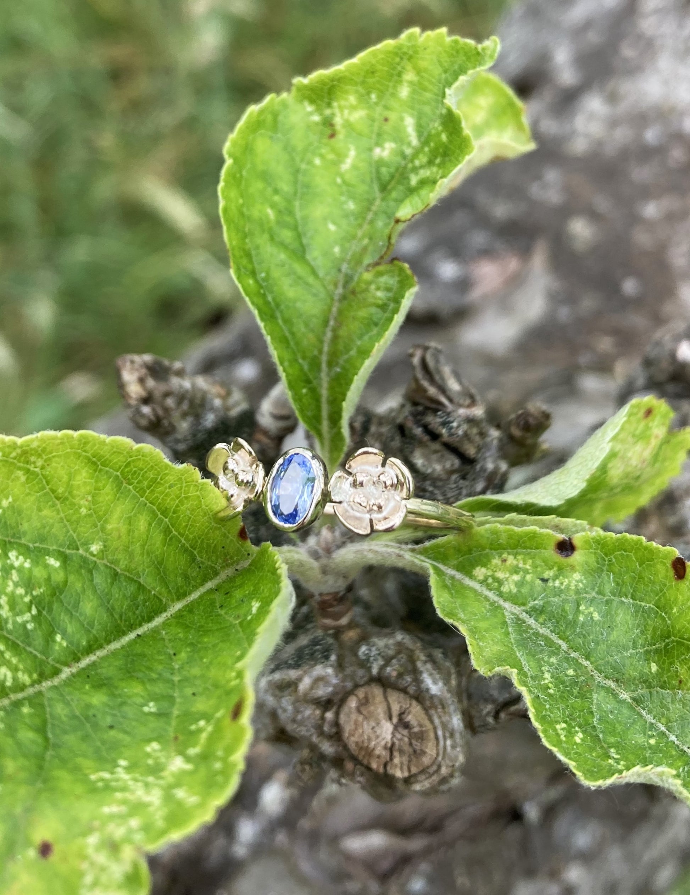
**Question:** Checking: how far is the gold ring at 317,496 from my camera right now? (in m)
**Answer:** That's 0.089 metres.

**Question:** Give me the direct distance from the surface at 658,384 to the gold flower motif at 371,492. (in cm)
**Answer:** About 3.5 centimetres apart.

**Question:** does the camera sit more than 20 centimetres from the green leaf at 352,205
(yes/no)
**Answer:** no

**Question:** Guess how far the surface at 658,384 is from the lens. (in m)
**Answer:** That's 0.109 metres.

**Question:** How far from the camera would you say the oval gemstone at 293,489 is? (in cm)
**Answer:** About 9.0 centimetres from the camera.

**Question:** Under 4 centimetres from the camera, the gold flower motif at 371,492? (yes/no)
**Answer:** no

